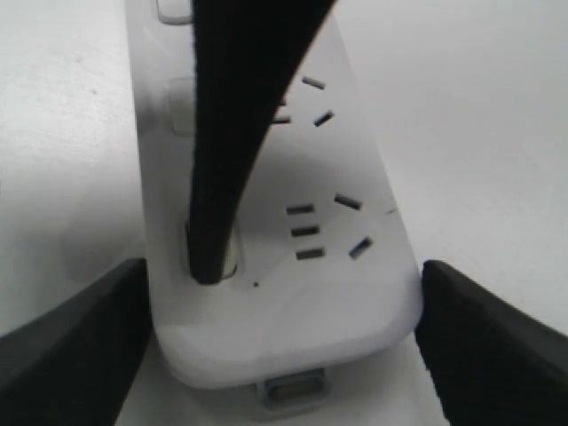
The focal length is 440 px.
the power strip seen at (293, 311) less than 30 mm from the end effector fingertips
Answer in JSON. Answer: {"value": true}
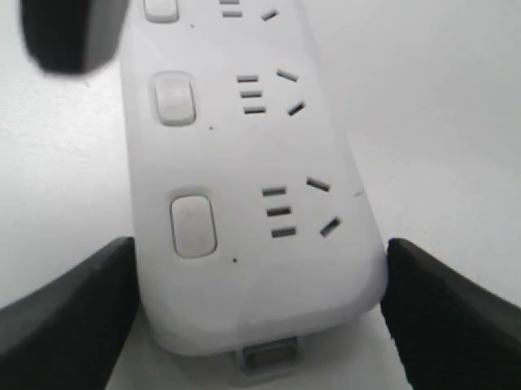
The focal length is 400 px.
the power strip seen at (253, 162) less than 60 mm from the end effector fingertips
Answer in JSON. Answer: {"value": true}
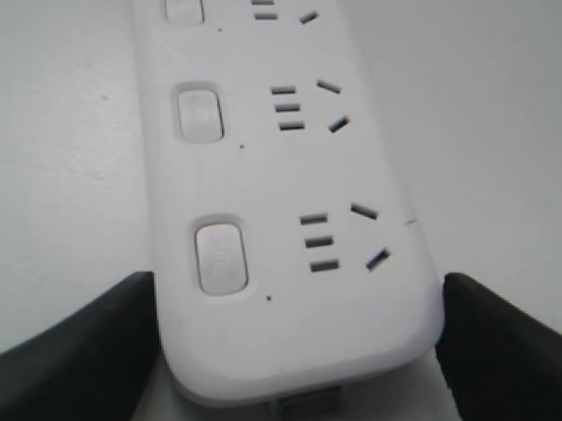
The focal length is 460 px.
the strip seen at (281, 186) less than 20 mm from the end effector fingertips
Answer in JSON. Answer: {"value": false}
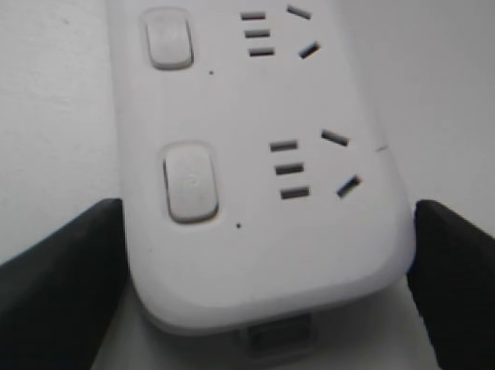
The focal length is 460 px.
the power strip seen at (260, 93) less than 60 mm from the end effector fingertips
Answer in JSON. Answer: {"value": true}
